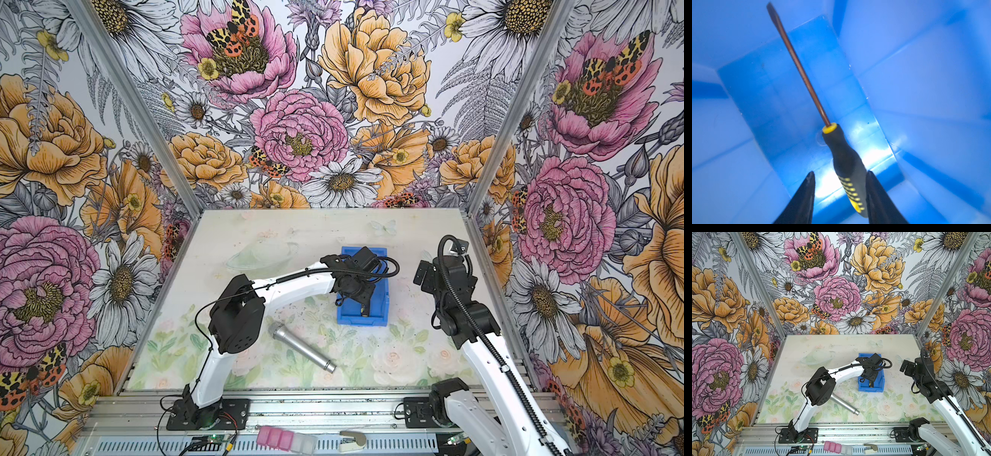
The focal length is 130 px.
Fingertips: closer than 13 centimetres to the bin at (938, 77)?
Yes.
